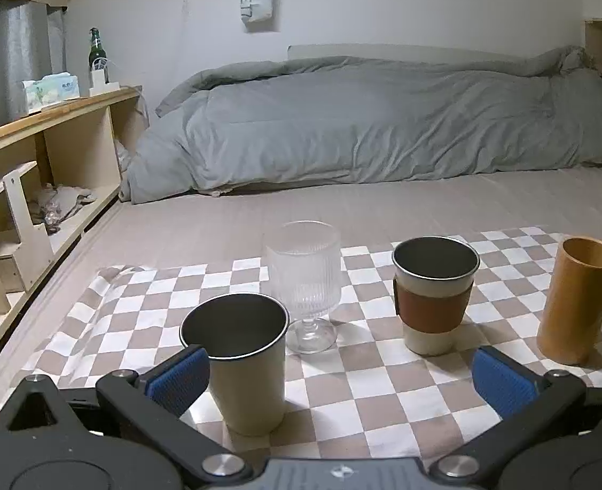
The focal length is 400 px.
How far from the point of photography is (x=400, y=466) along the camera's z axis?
59 mm

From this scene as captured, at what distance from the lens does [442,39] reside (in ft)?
4.459

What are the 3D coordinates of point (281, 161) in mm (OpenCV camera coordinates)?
(-55, -227, 1083)

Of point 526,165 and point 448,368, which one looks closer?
point 448,368

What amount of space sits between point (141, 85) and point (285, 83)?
1.834ft

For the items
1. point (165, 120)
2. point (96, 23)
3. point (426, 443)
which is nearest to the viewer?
point (426, 443)

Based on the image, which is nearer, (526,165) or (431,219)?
(431,219)

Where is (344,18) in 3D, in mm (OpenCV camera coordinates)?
(142, -836, 1306)

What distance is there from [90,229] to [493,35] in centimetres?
161.4

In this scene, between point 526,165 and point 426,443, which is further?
point 526,165

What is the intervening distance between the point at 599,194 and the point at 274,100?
3.368 ft

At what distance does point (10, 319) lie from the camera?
20.90 inches

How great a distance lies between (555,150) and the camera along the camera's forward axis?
114.2 centimetres

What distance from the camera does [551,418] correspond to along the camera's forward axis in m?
0.068

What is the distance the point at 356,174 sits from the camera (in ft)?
3.676

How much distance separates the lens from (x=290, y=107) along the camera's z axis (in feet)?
3.755

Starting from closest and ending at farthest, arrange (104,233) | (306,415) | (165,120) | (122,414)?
(122,414)
(306,415)
(104,233)
(165,120)

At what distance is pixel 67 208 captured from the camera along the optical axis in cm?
89.3

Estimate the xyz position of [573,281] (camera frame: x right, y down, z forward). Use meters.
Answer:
(0.251, 0.032, 0.308)

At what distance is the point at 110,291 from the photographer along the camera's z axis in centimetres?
55.8

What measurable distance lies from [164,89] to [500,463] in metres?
1.535

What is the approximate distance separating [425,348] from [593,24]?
191.8cm

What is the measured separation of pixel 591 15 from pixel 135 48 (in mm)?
1964
